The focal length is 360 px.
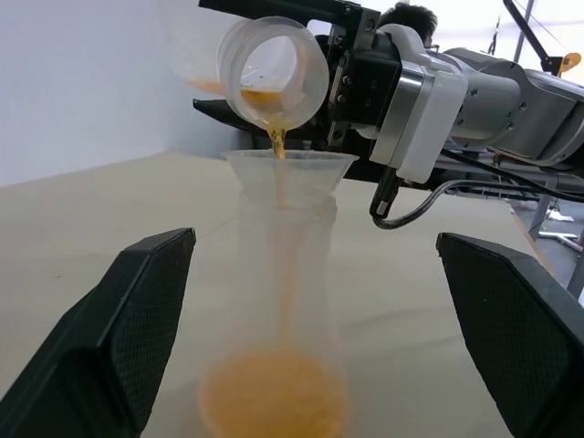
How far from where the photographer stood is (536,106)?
0.231m

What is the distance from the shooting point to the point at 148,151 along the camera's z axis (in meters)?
0.796

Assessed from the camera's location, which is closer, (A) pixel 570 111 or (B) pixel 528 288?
(B) pixel 528 288

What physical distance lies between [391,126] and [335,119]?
0.027 meters

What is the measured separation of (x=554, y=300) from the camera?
0.063 metres

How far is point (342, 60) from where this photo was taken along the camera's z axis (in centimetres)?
16.4

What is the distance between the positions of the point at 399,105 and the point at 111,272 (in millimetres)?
139

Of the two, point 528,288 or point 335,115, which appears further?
point 335,115

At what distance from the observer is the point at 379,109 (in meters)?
0.166

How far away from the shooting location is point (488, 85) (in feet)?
0.685

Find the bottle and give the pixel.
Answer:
(285, 302)

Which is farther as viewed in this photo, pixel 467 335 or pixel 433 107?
pixel 433 107

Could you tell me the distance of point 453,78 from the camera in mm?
155

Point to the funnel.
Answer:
(290, 173)

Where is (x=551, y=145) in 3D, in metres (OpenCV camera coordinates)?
(0.177, -0.052, 0.243)

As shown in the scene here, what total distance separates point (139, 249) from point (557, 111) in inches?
10.66

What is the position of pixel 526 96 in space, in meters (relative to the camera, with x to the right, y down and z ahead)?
(0.150, -0.081, 0.228)

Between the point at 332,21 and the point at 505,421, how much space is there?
16.1 centimetres

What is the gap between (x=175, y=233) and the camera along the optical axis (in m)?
0.094
